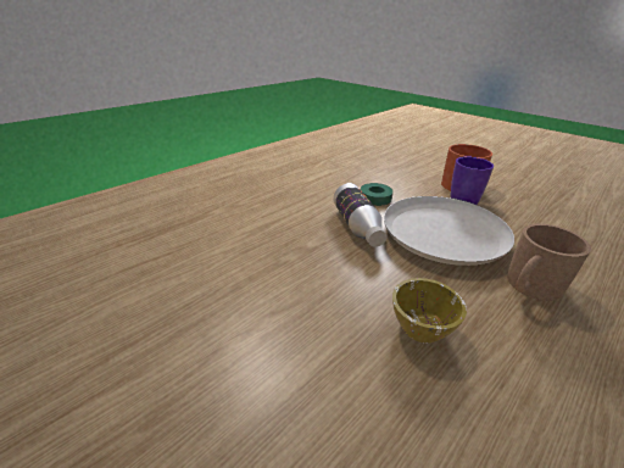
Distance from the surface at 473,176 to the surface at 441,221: 0.100 m
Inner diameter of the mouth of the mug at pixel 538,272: 0.067 m
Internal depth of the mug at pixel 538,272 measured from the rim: 0.073 m
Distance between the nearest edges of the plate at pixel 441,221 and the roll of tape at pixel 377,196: 0.032 m
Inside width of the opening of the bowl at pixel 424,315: 0.072 m
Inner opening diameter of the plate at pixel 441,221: 0.202 m
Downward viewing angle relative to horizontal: 33°
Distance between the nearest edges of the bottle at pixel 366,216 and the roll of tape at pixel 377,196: 0.025 m
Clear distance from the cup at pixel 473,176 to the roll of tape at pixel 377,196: 0.110 m
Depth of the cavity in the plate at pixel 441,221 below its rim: 0.018 m
